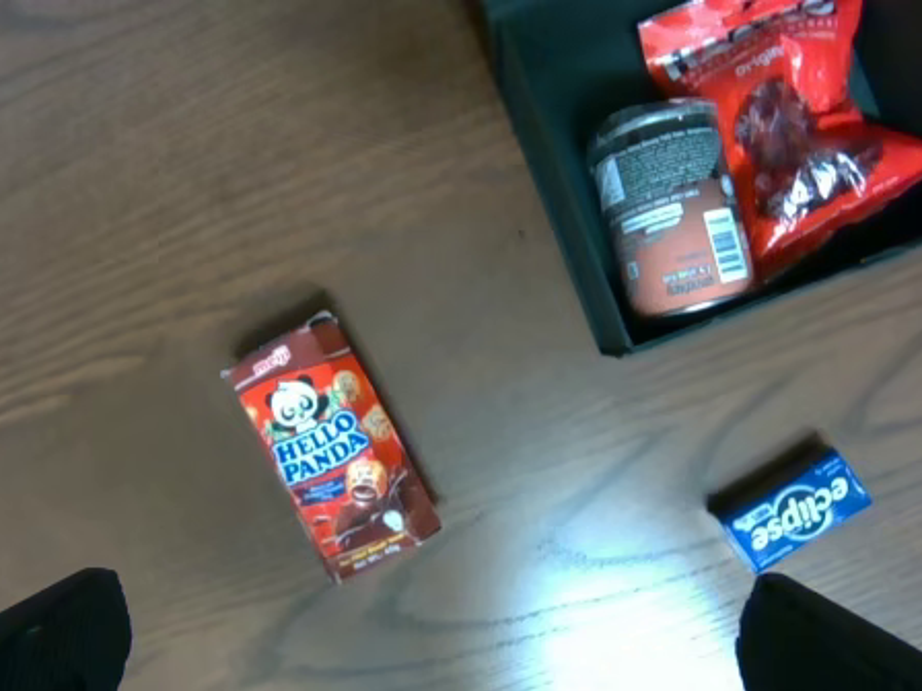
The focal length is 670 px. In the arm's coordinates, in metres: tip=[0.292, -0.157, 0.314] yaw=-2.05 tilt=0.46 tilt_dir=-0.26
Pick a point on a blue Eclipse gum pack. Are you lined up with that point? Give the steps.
Blue Eclipse gum pack: at (807, 504)
Where the gripper would land: (478, 419)
Error right in the image ~ 0.188 m
Error up in the image ~ -0.042 m
Image right, in the arm's axes = (cos(yaw), sin(yaw)) = (cos(-2.05), sin(-2.05)) = (-0.461, -0.887)
Image up, in the arm's axes = (-sin(yaw), cos(yaw)) = (0.887, -0.461)
Move = error right * image right + error up * image up = 0.188 * (-0.461, -0.887) + (-0.042) * (0.887, -0.461) = (-0.124, -0.147) m
Goal = tip + move = (0.292, -0.157) + (-0.124, -0.147) = (0.168, -0.304) m
Distance to move = sqrt((-0.124)**2 + (-0.147)**2) = 0.192 m
Lined up (within 0.02 m)? 0.192 >= 0.02, so no
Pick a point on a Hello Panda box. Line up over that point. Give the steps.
Hello Panda box: at (305, 389)
Where the gripper would land: (478, 419)
Error right in the image ~ -0.098 m
Error up in the image ~ 0.019 m
Image right, in the arm's axes = (cos(yaw), sin(yaw)) = (cos(-2.05), sin(-2.05)) = (-0.461, -0.887)
Image up, in the arm's axes = (-sin(yaw), cos(yaw)) = (0.887, -0.461)
Move = error right * image right + error up * image up = -0.098 * (-0.461, -0.887) + 0.019 * (0.887, -0.461) = (0.062, 0.078) m
Goal = tip + move = (0.292, -0.157) + (0.062, 0.078) = (0.354, -0.079) m
Distance to move = sqrt(0.062**2 + 0.078**2) = 0.100 m
Already lined up (within 0.02 m)? 0.100 >= 0.02, so no
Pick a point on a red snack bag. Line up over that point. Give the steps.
Red snack bag: at (754, 54)
Where the gripper would land: (478, 419)
Error right in the image ~ 0.145 m
Error up in the image ~ 0.202 m
Image right, in the arm's axes = (cos(yaw), sin(yaw)) = (cos(-2.05), sin(-2.05)) = (-0.461, -0.887)
Image up, in the arm's axes = (-sin(yaw), cos(yaw)) = (0.887, -0.461)
Move = error right * image right + error up * image up = 0.145 * (-0.461, -0.887) + 0.202 * (0.887, -0.461) = (0.112, -0.222) m
Goal = tip + move = (0.292, -0.157) + (0.112, -0.222) = (0.404, -0.379) m
Distance to move = sqrt(0.112**2 + (-0.222)**2) = 0.249 m
Already lined up (within 0.02 m)? 0.249 >= 0.02, so no
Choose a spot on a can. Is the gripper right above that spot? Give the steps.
Can: at (661, 177)
Where the gripper would land: (478, 419)
Error right in the image ~ 0.092 m
Error up in the image ~ 0.129 m
Image right, in the arm's axes = (cos(yaw), sin(yaw)) = (cos(-2.05), sin(-2.05)) = (-0.461, -0.887)
Image up, in the arm's axes = (-sin(yaw), cos(yaw)) = (0.887, -0.461)
Move = error right * image right + error up * image up = 0.092 * (-0.461, -0.887) + 0.129 * (0.887, -0.461) = (0.072, -0.141) m
Goal = tip + move = (0.292, -0.157) + (0.072, -0.141) = (0.364, -0.298) m
Distance to move = sqrt(0.072**2 + (-0.141)**2) = 0.158 m
Lined up (within 0.02 m)? 0.158 >= 0.02, so no
